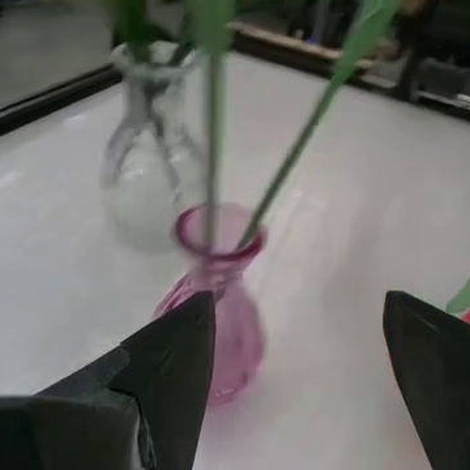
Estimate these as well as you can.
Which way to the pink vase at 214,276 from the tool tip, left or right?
Relative to my fingers, the pink vase at 214,276 is on my left.
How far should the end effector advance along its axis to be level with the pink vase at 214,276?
For the fingertips to be even with the pink vase at 214,276, the arm must advance 5.8 cm.
